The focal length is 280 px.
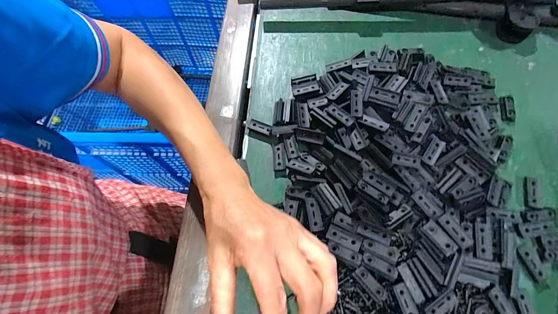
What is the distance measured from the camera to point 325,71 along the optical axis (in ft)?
1.266

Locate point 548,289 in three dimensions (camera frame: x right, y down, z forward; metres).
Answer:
(0.266, 0.131, 0.275)

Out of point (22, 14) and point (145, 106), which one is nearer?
point (22, 14)

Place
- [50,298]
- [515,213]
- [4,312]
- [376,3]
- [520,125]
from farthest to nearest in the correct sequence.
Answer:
[376,3] → [520,125] → [515,213] → [50,298] → [4,312]

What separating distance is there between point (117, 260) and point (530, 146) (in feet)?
1.630

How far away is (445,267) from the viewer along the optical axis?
0.892 feet

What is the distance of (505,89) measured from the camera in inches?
14.36

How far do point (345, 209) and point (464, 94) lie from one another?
0.225m

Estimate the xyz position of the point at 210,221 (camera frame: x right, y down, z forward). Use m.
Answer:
(-0.058, 0.055, 0.238)

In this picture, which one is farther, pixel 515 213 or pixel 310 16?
pixel 310 16

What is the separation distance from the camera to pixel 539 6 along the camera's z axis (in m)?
0.398

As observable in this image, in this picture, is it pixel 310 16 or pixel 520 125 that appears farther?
pixel 310 16

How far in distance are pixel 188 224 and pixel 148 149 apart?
43.3cm

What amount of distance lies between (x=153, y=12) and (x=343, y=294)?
47.61 inches

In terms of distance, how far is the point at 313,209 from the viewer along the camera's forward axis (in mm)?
302

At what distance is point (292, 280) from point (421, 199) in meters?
0.179

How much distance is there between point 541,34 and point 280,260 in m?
0.494

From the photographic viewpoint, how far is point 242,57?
0.412 m

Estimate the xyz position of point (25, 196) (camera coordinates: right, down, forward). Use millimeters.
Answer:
(-183, 29, 201)

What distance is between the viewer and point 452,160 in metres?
0.313

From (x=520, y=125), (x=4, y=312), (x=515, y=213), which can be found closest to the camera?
(x=4, y=312)

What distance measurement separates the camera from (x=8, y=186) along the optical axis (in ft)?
0.631

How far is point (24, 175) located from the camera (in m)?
0.206
